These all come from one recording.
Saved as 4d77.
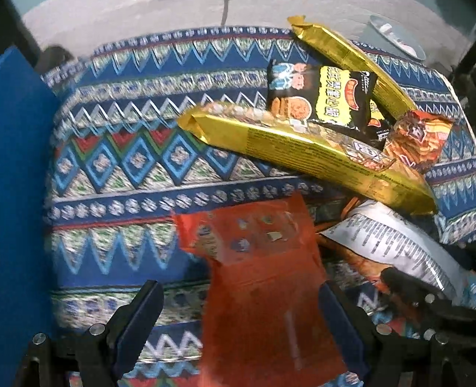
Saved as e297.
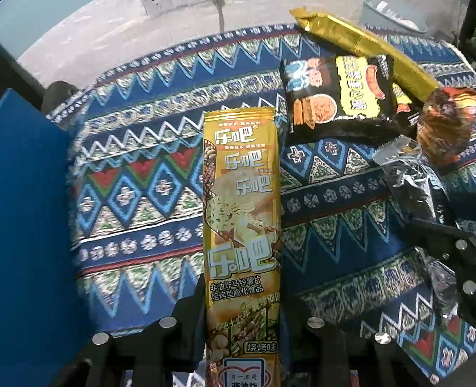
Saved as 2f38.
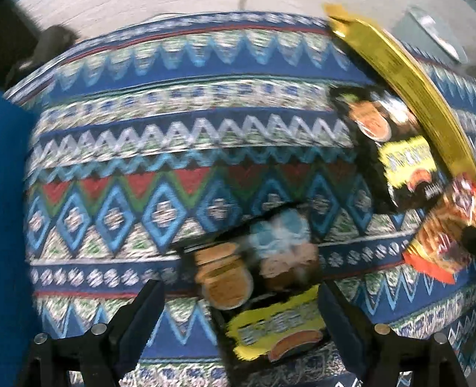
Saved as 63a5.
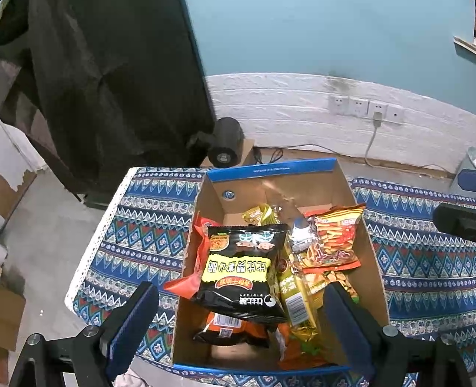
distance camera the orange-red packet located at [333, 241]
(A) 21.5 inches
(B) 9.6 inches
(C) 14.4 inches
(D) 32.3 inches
(B)
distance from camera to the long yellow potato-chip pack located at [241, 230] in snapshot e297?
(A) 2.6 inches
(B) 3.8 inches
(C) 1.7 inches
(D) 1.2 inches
(B)
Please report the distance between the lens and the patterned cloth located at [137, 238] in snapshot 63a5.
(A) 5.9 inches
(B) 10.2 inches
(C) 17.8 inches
(C)
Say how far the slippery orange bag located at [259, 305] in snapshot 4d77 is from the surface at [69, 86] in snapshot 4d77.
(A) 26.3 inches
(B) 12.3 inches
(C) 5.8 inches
(B)
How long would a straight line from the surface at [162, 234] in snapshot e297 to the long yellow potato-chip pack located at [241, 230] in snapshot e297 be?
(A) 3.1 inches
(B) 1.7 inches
(A)
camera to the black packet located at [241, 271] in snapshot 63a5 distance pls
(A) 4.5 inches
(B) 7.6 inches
(B)
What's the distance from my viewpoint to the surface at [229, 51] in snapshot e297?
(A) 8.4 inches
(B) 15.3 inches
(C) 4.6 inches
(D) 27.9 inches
(A)
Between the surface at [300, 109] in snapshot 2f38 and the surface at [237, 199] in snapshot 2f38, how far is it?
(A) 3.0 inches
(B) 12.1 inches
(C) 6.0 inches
(A)
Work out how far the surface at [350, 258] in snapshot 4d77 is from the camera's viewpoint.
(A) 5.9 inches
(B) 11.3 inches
(A)
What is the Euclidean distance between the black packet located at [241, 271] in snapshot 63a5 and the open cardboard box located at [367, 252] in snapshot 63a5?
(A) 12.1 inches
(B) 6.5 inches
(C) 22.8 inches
(B)
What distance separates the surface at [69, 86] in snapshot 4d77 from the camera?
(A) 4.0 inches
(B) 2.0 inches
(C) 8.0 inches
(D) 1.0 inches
(C)
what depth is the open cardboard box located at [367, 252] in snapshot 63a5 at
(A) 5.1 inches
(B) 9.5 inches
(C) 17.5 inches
(B)
